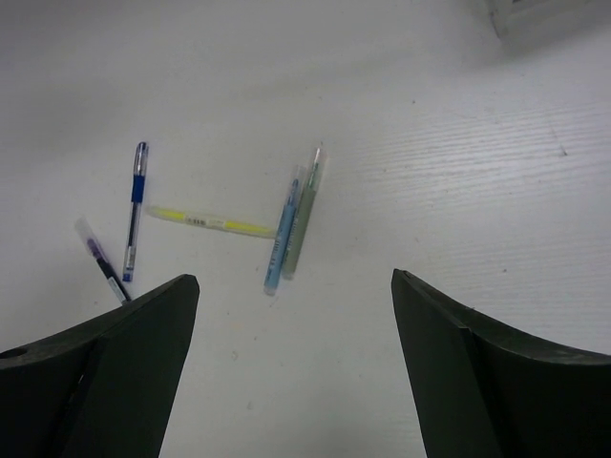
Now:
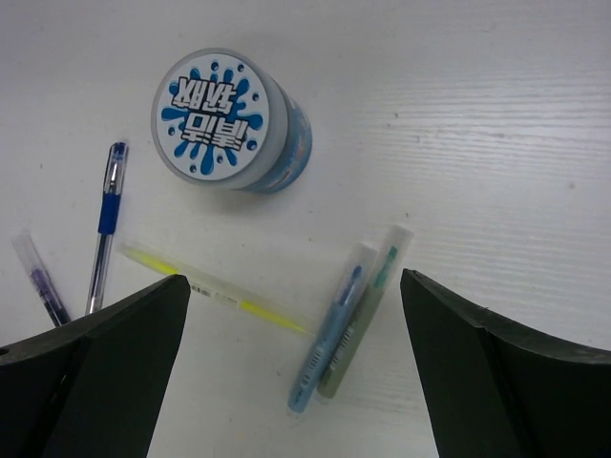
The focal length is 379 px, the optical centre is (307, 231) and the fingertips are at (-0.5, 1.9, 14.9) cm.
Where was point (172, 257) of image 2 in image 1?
[180, 207]
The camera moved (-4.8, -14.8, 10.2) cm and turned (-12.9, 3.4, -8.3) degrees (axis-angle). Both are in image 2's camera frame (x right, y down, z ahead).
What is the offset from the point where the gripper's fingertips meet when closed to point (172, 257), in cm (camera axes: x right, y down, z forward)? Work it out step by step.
In image 1: (180, 207)
Lens distortion: small
With the camera's turn undone = (180, 207) rotated by (12.9, -3.4, 8.3) degrees = (159, 96)
Shift in y = 96 - 257 = -161 px
Pixels from centre = 96 - 231 = -135 px
Depth = (focal length * move down - pixels from centre * move ahead) / shift = (379 * (-14.8) - (-135) * 10.2) / (-161) = (-5609.2 - (-1377)) / (-161) = -4232.2 / (-161) = 26.3 cm
Right of the camera = (x - centre x) * depth / focal length = (172 - 307) * 26.3 / 379 = -9.4 cm
Down from the camera = (y - centre y) * depth / focal length = (257 - 231) * 26.3 / 379 = 1.8 cm
From the fingertips = (right, down, depth) - fingertips = (-9.4, 1.8, 26.3) - (-0.5, 1.9, 14.9) = (-8.9, -0.1, 11.4) cm
If I closed now, would that point be between the fingertips? no
